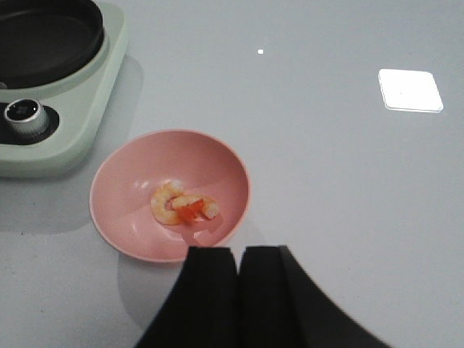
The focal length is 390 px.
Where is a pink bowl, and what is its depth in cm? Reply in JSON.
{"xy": [193, 158], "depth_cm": 38.1}
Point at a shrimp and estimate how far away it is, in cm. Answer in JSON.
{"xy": [171, 190], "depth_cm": 37.5}
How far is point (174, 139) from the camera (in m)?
0.37
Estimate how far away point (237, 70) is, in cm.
51.6
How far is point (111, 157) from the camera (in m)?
0.35
